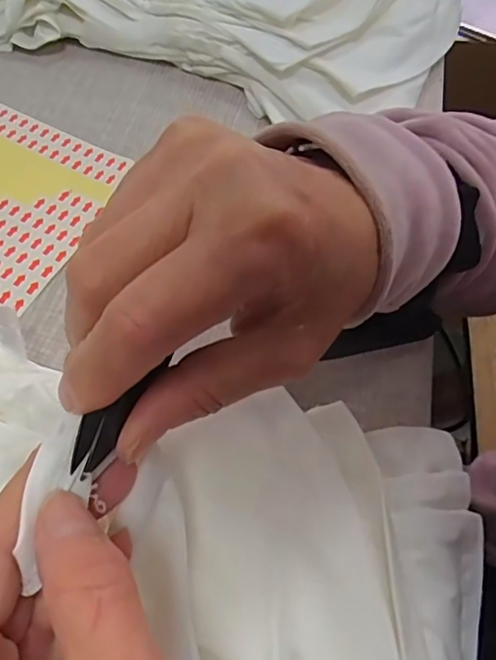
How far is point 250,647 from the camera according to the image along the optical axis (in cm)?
22.0

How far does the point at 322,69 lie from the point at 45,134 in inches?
7.56

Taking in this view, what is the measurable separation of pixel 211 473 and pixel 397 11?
13.66 inches

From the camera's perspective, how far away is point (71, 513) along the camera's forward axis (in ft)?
0.50

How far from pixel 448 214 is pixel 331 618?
154 mm

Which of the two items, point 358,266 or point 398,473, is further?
point 398,473

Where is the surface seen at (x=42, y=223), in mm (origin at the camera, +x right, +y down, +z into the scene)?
(-122, -64, 315)

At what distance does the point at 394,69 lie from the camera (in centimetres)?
37.2

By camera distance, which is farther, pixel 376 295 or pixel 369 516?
pixel 369 516

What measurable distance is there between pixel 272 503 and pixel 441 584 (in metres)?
0.07

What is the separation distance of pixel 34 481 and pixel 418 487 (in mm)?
166

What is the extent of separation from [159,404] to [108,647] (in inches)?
2.36

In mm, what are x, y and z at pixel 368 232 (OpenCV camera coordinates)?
(38, -32, 179)

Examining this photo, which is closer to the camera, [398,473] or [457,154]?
[457,154]

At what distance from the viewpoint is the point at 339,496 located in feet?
0.80

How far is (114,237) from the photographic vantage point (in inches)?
5.68

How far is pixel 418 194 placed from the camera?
0.20 m

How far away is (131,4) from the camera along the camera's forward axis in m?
0.39

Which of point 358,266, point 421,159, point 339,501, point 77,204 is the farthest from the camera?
point 77,204

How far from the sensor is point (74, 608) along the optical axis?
12.9cm

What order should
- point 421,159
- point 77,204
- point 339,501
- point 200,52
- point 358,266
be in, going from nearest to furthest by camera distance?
point 358,266 → point 421,159 → point 339,501 → point 77,204 → point 200,52

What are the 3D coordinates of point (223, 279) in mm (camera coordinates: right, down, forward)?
(-6, -13, 138)

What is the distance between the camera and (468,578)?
0.27 metres
